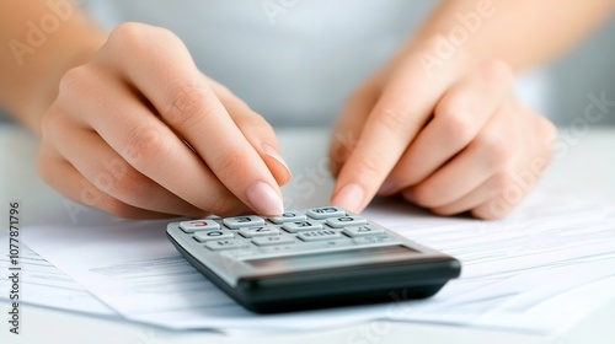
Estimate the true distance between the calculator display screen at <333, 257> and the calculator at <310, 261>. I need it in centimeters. 0.9 cm.
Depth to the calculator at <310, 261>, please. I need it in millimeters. 392 mm.
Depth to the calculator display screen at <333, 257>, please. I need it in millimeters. 396 mm.
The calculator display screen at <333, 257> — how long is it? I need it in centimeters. 5.7 cm.
